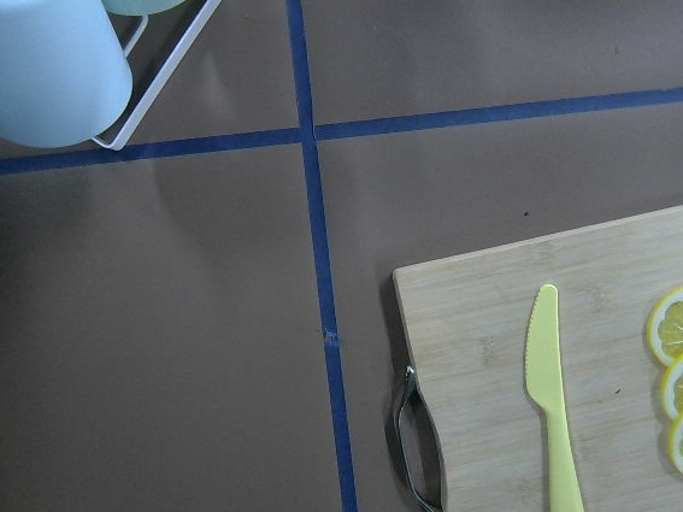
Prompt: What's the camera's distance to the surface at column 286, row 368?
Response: 367mm

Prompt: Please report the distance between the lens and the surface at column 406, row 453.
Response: 368mm

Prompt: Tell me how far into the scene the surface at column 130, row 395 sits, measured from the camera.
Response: 368mm

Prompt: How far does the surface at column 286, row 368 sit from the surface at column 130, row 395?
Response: 102mm

